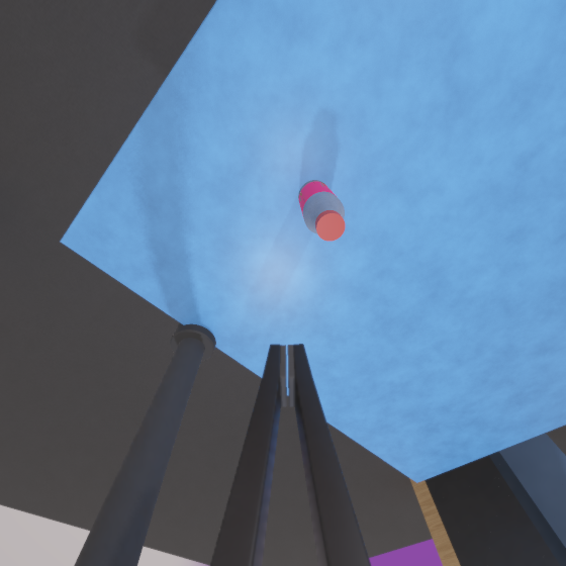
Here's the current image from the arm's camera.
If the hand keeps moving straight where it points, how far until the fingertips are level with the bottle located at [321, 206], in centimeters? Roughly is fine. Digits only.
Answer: 22
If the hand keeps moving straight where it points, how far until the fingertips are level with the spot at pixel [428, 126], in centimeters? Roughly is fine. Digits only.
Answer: 35
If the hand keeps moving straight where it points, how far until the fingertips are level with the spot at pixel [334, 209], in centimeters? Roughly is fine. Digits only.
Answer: 21
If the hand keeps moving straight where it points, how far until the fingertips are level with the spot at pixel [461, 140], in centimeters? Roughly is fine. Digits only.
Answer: 35
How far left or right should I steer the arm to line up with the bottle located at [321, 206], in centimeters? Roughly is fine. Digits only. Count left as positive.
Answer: -4
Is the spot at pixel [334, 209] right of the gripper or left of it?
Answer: right
